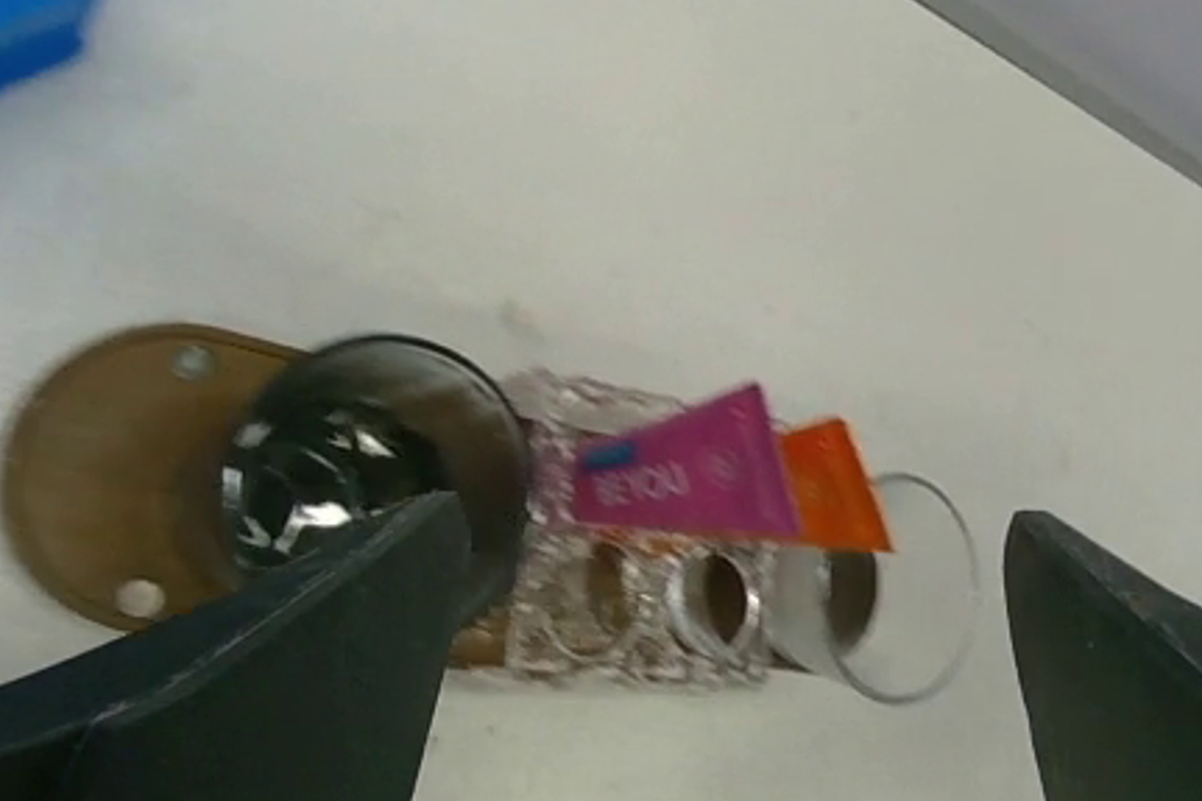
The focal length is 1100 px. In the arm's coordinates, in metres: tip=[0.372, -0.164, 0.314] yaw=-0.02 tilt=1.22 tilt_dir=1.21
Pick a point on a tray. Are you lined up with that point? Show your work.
Tray: at (90, 489)
Going straight down, the gripper lands at: (172, 580)
Gap right in the image ≈ -0.032 m
Gap up in the image ≈ 0.025 m
Image right, in the arm's axes = (cos(yaw), sin(yaw)) = (cos(-0.02), sin(-0.02)) = (1.000, -0.020)
Image up, in the arm's axes = (-sin(yaw), cos(yaw)) = (0.020, 1.000)
Move = gap right × image right + gap up × image up = -0.032 × (1.000, -0.020) + 0.025 × (0.020, 1.000) = (-0.032, 0.026) m
Target = tip + move = (0.372, -0.164) + (-0.032, 0.026) = (0.340, -0.138) m
Length of the move = √((-0.032)² + 0.026²) = 0.041 m
Lined up (within 0.02 m)? 0.041 ≥ 0.02, so no
